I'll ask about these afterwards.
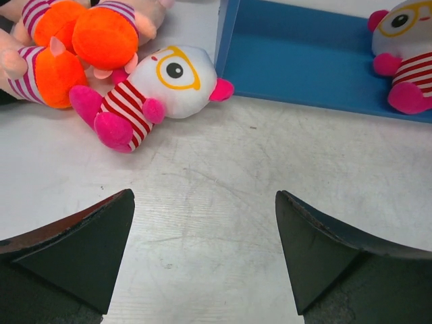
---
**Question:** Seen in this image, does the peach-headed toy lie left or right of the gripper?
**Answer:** left

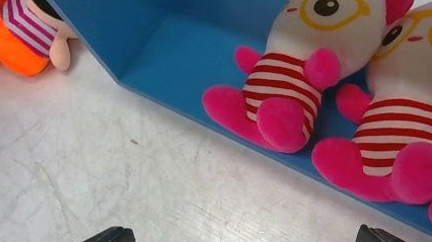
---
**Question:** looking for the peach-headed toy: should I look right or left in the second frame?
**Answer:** right

